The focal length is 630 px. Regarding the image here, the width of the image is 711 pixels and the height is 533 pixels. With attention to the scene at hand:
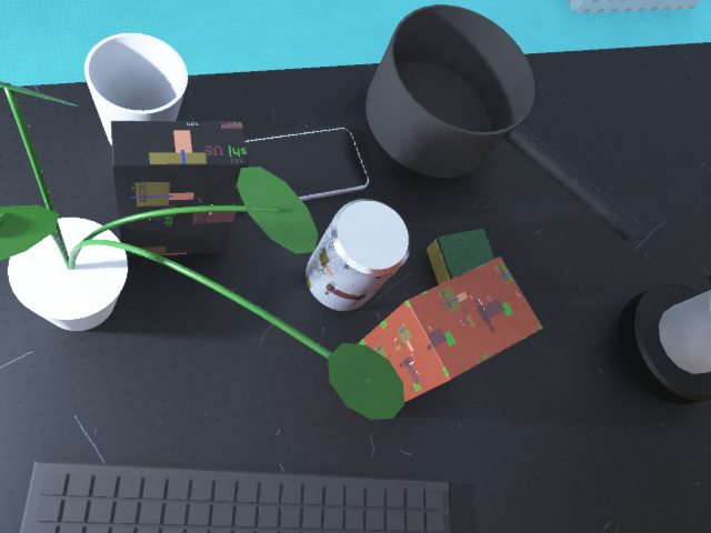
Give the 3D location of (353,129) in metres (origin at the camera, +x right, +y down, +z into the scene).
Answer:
(-0.002, -0.158, 0.725)

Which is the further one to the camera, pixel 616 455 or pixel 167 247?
pixel 616 455

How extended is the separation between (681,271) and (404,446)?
17.27 inches

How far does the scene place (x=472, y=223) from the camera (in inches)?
28.51

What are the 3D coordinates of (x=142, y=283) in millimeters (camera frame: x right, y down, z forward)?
(-199, 16, 590)

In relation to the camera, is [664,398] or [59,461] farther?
[664,398]

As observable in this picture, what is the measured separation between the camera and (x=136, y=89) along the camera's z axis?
2.048 ft

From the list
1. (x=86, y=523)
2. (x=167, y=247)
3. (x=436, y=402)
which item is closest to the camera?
(x=86, y=523)

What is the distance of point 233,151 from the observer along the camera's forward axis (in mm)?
473

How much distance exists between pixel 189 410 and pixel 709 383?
1.814 feet

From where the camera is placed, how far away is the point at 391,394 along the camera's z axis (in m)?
0.364

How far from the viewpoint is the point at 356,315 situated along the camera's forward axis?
640mm

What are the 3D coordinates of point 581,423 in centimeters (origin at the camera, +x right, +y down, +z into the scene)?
(24.0, 16.7, 66.9)

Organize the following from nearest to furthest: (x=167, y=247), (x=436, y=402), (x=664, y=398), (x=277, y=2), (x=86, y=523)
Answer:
(x=86, y=523) → (x=167, y=247) → (x=436, y=402) → (x=664, y=398) → (x=277, y=2)

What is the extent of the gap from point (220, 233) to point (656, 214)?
0.563 meters

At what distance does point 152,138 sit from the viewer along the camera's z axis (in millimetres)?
458

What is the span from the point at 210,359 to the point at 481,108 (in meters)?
0.456

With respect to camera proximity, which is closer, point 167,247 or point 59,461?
point 59,461

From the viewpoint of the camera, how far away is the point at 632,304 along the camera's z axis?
723 mm

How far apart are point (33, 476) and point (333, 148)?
42.5cm

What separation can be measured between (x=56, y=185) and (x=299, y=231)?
0.301m

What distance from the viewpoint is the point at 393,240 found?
0.557 metres

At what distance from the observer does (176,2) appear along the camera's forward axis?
1587 mm
